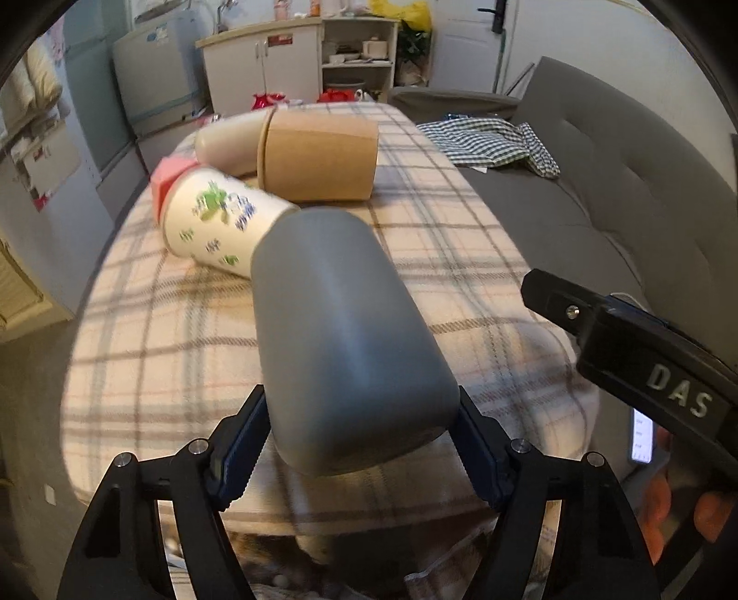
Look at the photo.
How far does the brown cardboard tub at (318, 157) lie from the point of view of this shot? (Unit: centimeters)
approximately 18.4 cm

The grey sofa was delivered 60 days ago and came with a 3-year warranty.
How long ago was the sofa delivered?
60 days ago

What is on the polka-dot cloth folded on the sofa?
The cloth on the sofa is checked rather than polka-dot, and nothing is clearly visible on it.

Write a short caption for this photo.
Cups lying on a plaid tablecloth

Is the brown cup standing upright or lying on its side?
Lying on its side

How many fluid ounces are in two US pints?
Two US pints contain 32 US fluid ounces.

